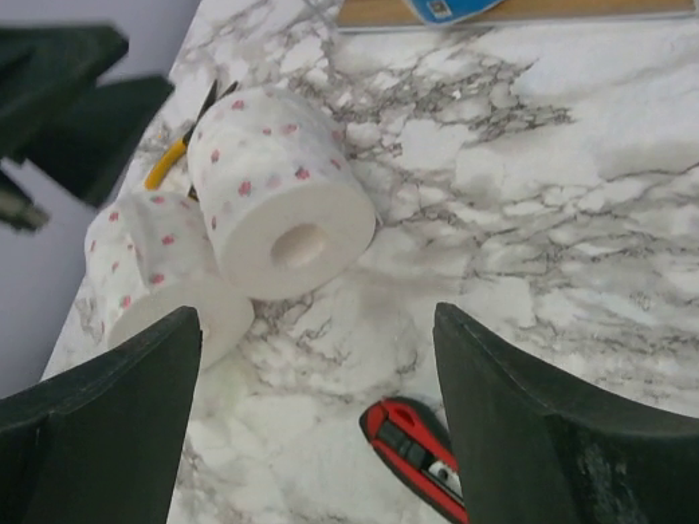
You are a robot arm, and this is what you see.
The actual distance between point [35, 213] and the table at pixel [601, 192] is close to 294 mm.
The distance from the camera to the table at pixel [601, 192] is 293 mm.
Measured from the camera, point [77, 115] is 263 mm away.
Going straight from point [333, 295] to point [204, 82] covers 371 mm.
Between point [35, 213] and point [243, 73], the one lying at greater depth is point [243, 73].
